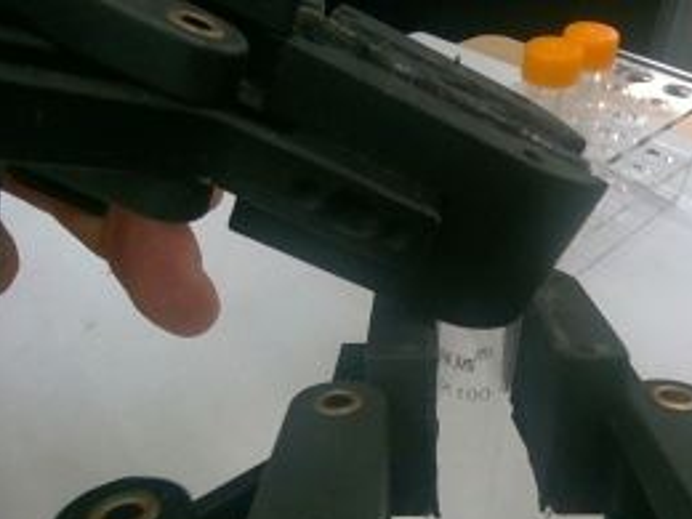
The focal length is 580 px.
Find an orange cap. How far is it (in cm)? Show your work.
Pixel: (554, 54)
Edges: (522, 62), (581, 62)
Apparent span = 581 - 522 = 59 px
Physical span ≈ 2.0 cm
Distance from the camera = focal length * physical span / apparent span = 580 * 2.0 / 59 = 19.7 cm
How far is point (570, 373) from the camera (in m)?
0.077
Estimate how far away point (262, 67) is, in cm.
9.1
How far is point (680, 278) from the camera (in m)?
0.304
